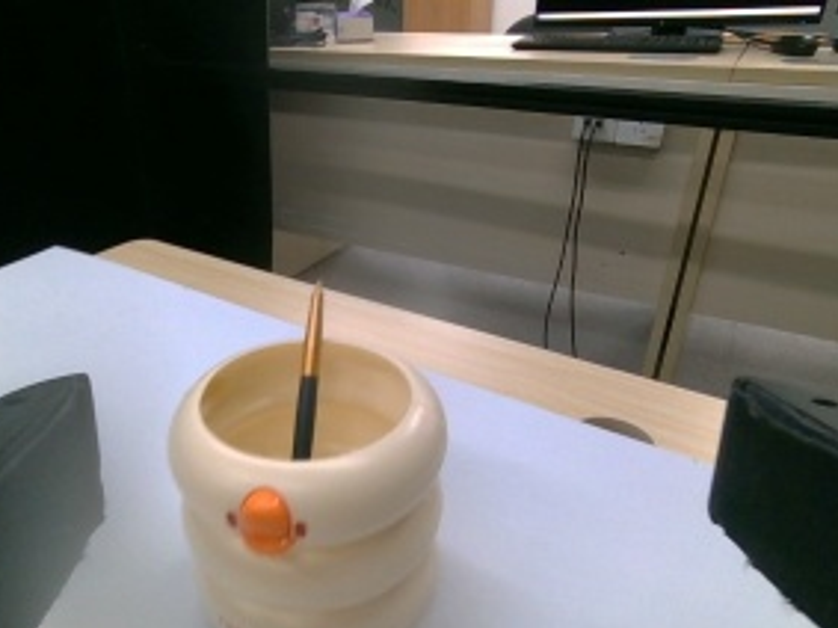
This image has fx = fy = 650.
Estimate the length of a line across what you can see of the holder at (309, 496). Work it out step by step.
Physical size ≈ 9.2 cm
Opposite edges: (185, 503), (439, 503)
Size in pixels = 439 - 185 = 254 px
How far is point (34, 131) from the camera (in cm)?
133.2
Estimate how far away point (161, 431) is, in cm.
38.4
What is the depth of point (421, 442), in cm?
21.8
